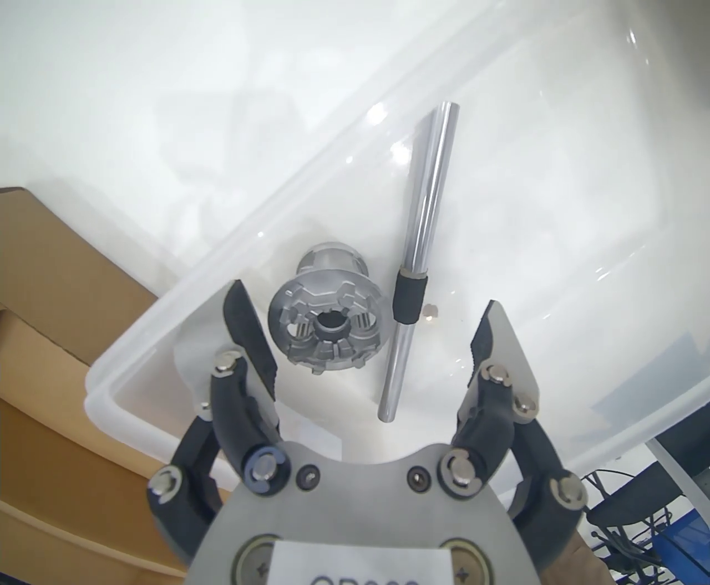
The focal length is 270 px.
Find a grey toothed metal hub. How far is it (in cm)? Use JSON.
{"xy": [329, 317], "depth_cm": 11.6}
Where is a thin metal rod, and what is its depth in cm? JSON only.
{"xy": [430, 177], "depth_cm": 13.7}
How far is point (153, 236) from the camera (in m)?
0.148
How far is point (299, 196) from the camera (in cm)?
14.4
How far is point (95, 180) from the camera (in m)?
0.130
